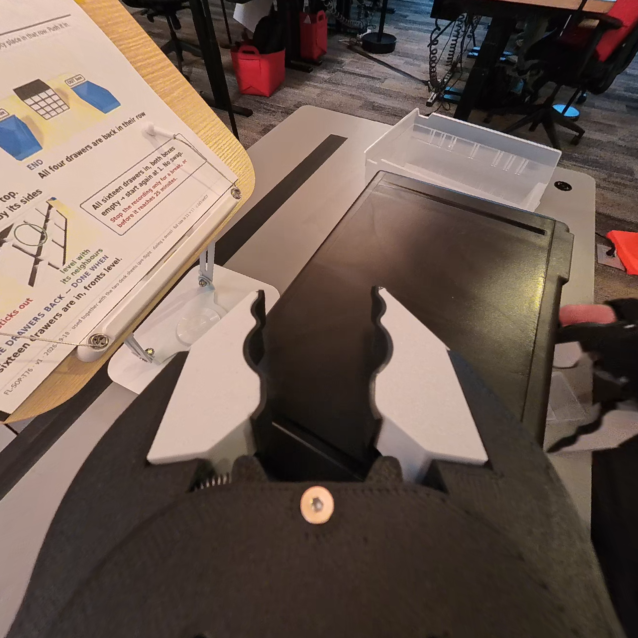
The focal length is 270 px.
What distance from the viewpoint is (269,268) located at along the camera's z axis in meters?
0.464

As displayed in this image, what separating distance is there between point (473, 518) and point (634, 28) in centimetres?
250.8

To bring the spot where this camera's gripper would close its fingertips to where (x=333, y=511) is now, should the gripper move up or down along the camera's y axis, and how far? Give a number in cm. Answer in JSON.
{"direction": "down", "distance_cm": 5.1}

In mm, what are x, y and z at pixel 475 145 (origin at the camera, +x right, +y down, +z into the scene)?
(310, -344, 531)

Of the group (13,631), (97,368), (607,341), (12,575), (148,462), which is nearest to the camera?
(13,631)

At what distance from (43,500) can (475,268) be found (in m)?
0.485

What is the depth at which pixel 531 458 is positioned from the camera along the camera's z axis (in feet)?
0.198

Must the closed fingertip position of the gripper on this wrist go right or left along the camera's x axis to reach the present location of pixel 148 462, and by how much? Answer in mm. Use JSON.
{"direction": "left", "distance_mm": 38}

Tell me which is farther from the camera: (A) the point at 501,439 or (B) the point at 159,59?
(B) the point at 159,59

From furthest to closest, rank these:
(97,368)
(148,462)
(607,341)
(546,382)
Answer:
(607,341)
(97,368)
(546,382)
(148,462)

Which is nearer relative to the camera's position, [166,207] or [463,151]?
[166,207]

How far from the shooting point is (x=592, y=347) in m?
0.248

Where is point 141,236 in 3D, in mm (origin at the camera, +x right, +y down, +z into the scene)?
(-156, -72, 235)

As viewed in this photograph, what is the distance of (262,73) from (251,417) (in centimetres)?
296.1

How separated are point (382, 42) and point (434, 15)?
2.061 metres

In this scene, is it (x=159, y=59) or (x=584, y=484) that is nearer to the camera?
(x=159, y=59)

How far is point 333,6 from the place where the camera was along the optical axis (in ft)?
10.824

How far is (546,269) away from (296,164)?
58.4cm

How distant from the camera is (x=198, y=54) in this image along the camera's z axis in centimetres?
244.6

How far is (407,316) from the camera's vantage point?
10.9cm

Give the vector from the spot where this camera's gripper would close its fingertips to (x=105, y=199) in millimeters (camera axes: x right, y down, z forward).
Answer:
(-178, -84, 71)

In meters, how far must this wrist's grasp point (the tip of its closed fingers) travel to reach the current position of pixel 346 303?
0.027

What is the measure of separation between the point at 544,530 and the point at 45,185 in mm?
319

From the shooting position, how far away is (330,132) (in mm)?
699

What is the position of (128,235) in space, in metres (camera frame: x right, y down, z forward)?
(-0.163, -0.071, 0.229)

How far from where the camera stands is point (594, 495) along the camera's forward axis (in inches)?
11.80

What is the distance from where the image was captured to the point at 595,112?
89.34 inches
